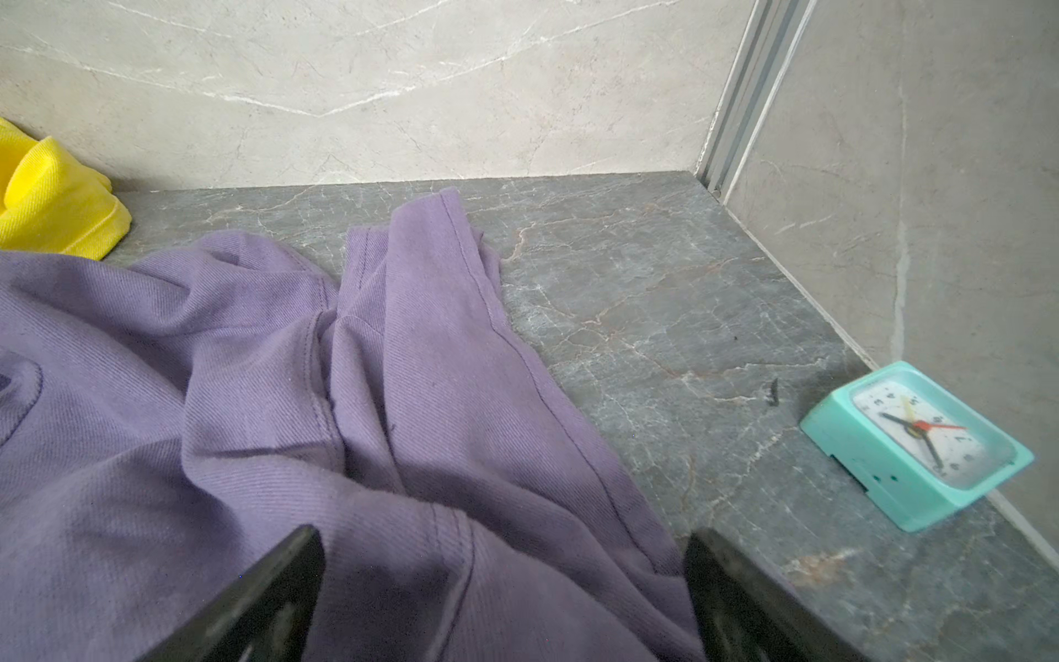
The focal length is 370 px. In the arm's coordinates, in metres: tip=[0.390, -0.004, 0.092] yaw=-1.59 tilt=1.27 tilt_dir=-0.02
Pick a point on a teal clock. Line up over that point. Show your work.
Teal clock: at (916, 448)
Spot straight below the gripper: (512, 560)
Gap right in the image ≈ 0.186 m
Gap up in the image ≈ 0.057 m
Image right, in the arm's axes = (cos(yaw), sin(yaw)) = (cos(-1.59), sin(-1.59)) = (-0.019, -1.000)
Image up, in the arm's axes = (-sin(yaw), cos(yaw)) = (1.000, -0.019)
Move = gap right · image right + gap up · image up = 0.186 · (-0.019, -1.000) + 0.057 · (1.000, -0.019) = (0.053, -0.187) m
Goal = tip + move = (0.390, -0.004) + (0.053, -0.187) = (0.443, -0.191) m
Length of the move = √(0.053² + (-0.187)²) = 0.194 m
Lined up to begin with (within 0.02 m)? 0.194 ≥ 0.02, so no
